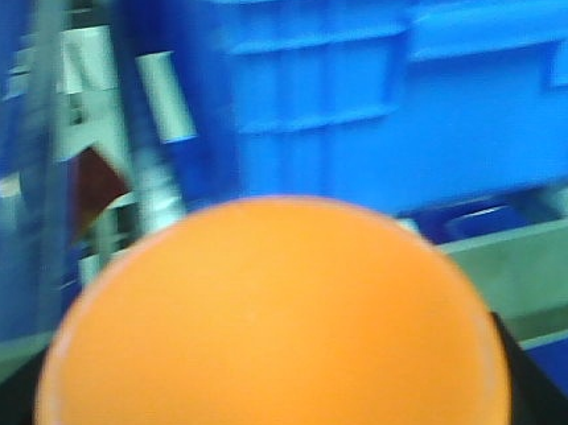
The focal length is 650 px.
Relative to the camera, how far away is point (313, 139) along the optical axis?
0.401 meters

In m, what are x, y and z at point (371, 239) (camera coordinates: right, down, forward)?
(0.013, 0.004, 0.098)

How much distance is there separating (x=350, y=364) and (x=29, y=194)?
0.423m

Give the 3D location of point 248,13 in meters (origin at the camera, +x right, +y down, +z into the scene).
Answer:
(-0.019, -0.108, 0.350)

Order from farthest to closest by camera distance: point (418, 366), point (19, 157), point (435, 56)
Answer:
point (19, 157)
point (435, 56)
point (418, 366)

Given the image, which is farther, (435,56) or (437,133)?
(437,133)

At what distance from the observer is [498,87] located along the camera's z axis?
0.416 metres

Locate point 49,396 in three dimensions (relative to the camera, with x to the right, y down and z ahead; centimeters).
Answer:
(-2.9, 2.2, 8.2)

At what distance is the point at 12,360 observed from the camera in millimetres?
320

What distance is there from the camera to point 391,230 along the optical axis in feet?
0.329

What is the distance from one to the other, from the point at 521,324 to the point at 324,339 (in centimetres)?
39.3

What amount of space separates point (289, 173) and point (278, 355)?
33.0 centimetres

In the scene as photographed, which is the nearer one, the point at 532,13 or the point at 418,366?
the point at 418,366

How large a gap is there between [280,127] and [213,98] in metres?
0.076

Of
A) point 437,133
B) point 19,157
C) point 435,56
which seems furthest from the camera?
point 19,157

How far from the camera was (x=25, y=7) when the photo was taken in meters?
0.815

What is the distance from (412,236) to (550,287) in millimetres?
370

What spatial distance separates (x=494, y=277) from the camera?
41.4cm

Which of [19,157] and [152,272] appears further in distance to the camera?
[19,157]

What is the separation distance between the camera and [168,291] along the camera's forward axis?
3.58 inches

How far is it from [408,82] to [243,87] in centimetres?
10.1

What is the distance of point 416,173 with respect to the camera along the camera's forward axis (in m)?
0.435

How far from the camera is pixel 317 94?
0.384 m
